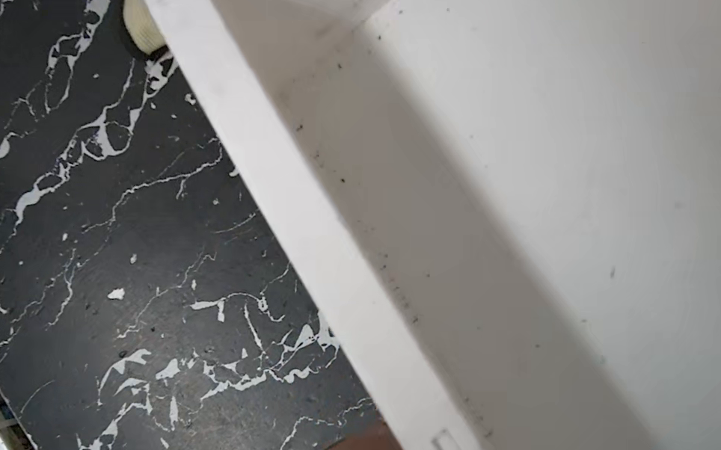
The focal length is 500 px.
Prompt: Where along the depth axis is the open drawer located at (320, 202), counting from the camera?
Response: approx. 4.3 in

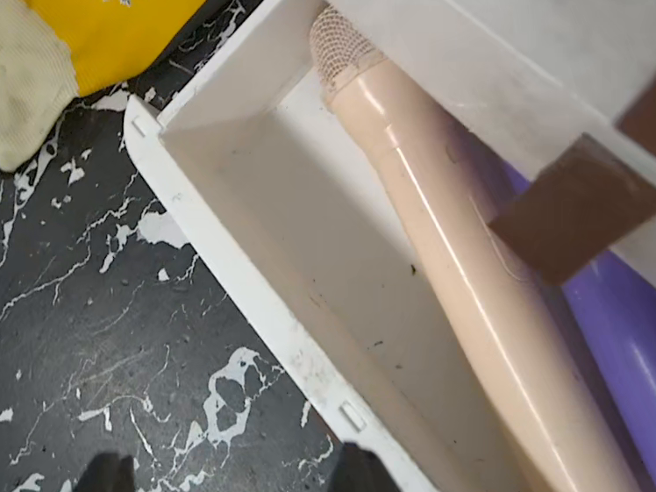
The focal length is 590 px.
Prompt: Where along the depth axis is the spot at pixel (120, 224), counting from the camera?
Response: approx. 11.7 in

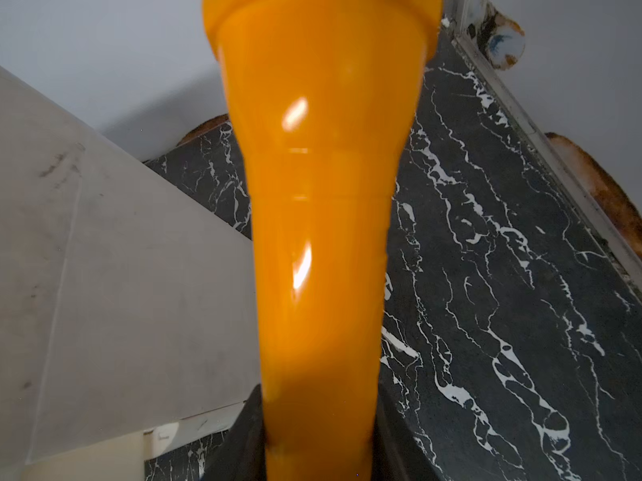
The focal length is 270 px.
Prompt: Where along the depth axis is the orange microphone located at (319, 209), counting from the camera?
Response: approx. 2.2 in

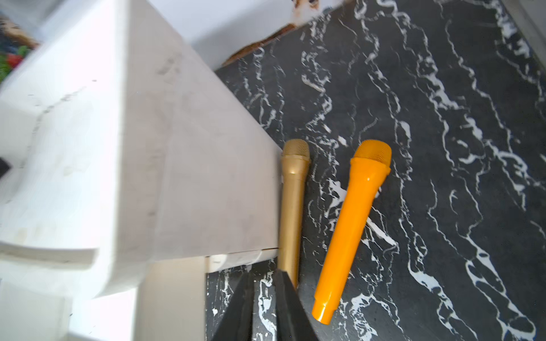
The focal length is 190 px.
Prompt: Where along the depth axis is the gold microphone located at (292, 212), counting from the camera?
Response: approx. 11.3 in

